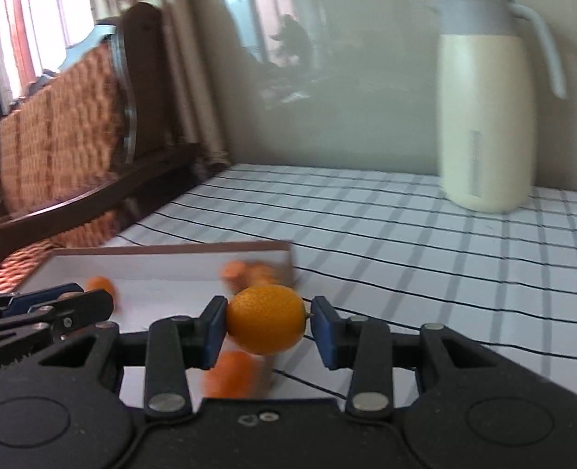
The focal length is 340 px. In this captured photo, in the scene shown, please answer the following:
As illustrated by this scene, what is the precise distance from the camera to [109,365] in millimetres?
71

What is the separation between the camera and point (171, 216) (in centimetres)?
53.3

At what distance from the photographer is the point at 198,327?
0.328ft

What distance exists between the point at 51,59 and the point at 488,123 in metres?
1.854

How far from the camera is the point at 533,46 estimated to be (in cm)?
33.9

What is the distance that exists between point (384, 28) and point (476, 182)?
28.3 centimetres

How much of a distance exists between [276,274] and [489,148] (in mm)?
276

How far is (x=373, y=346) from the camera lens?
0.263 ft

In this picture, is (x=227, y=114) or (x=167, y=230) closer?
(x=167, y=230)

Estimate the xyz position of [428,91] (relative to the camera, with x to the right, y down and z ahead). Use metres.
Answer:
(0.220, -0.218, 0.472)

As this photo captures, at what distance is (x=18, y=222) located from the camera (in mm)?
401

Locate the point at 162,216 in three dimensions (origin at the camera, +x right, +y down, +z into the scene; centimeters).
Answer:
(-20.6, -2.9, 53.9)

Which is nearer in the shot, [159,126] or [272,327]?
[272,327]

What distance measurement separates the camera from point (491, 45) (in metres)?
0.286

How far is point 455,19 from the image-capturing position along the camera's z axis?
0.303 m

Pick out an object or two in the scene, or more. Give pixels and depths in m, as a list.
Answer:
- small orange kumquat (266, 317): 0.124 m
- checked tablecloth (463, 259): 0.317 m

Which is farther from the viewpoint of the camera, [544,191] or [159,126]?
[159,126]

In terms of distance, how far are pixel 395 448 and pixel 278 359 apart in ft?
0.718
